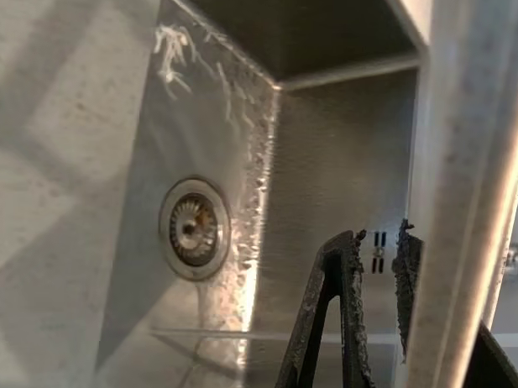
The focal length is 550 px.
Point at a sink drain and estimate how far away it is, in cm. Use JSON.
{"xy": [195, 222], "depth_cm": 61.8}
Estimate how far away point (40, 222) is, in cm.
21.8
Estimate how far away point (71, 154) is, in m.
0.23
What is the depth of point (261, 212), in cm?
70.8
